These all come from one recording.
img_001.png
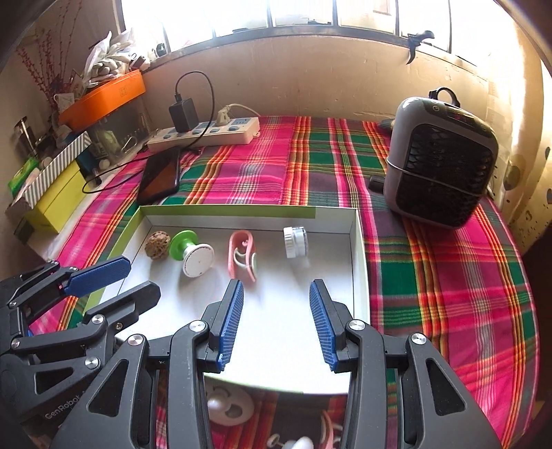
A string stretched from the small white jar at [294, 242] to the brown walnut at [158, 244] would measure 13 cm.
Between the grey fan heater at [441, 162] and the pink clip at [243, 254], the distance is 20 cm.
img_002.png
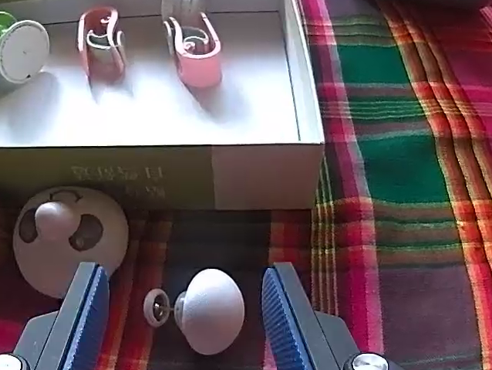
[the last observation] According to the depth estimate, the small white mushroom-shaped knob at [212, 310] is 13 cm from the camera.
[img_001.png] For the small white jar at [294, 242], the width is 2 cm.
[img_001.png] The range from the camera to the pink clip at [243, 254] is 18 cm.
